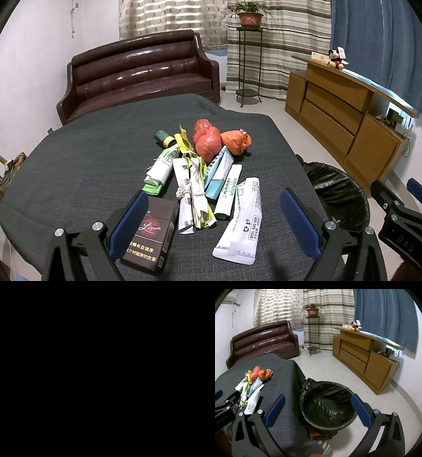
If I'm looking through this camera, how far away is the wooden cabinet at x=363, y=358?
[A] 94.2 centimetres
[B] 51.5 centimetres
[A]
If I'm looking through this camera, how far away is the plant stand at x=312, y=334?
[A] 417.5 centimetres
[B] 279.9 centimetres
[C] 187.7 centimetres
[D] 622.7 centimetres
[C]
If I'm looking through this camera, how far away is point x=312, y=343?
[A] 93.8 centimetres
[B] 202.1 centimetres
[B]
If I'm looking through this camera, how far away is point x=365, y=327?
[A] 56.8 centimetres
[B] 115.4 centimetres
[B]
